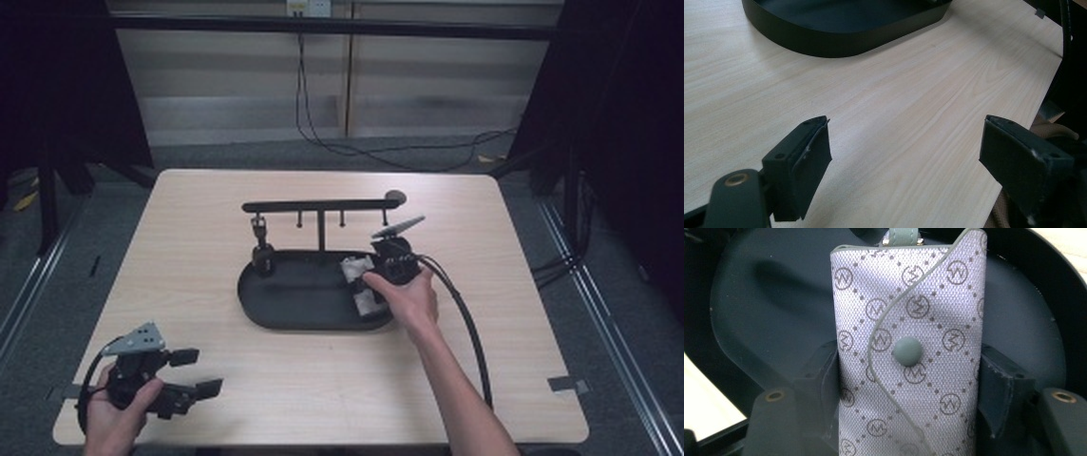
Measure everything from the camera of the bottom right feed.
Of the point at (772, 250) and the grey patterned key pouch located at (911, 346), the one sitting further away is the point at (772, 250).
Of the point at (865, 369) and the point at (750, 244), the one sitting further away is the point at (750, 244).
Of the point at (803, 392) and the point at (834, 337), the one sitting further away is the point at (834, 337).
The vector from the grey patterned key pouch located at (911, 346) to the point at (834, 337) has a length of 0.079 metres.
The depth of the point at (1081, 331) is 0.085 metres.
